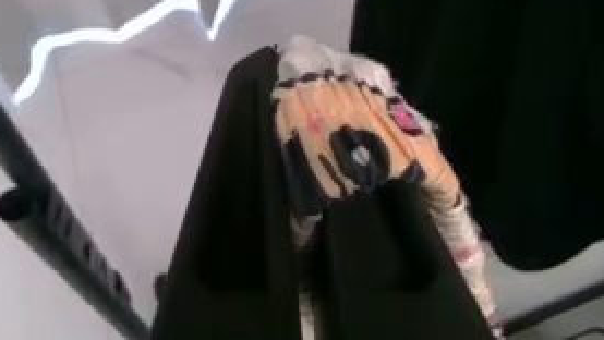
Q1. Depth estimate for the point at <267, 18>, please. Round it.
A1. 1.40m.

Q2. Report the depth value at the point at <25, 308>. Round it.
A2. 1.17m.

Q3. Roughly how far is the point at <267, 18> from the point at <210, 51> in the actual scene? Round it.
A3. 0.13m.

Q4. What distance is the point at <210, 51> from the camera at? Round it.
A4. 1.38m.

